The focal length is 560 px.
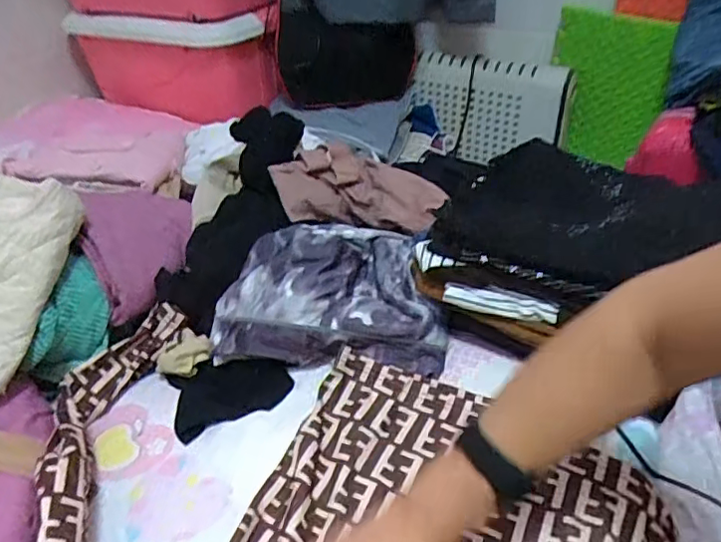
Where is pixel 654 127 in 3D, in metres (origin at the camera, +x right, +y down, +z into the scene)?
(0.542, -0.265, 1.041)

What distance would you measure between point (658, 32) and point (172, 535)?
1.281m

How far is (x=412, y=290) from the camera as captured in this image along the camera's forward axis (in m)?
0.691

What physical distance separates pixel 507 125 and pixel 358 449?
40.51 inches

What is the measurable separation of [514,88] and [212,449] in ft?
3.427

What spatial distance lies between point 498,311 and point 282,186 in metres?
0.367

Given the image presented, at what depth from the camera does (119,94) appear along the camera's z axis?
1598 mm

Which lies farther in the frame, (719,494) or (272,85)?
(272,85)

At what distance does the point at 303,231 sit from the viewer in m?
0.741

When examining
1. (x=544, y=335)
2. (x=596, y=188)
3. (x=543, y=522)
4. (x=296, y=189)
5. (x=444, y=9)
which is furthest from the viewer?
(x=444, y=9)

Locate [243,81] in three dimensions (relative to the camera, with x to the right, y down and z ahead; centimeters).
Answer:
(-26.5, -43.0, 128.1)

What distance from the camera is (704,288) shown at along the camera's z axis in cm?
34.4

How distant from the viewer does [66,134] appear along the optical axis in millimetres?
1302

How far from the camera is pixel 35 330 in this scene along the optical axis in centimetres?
60.3

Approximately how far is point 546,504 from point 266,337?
13.60 inches

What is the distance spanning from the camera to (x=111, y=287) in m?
0.675

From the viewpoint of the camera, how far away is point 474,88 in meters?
1.313

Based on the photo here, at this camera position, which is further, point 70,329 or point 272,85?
point 272,85

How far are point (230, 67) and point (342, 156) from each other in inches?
22.61

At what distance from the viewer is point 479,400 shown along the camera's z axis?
0.621m

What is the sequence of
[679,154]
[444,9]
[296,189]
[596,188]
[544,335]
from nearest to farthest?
[544,335] → [596,188] → [296,189] → [679,154] → [444,9]

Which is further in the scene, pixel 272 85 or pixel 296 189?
pixel 272 85

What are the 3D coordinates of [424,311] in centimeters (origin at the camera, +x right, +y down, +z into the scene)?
(7.6, 4.8, 67.2)
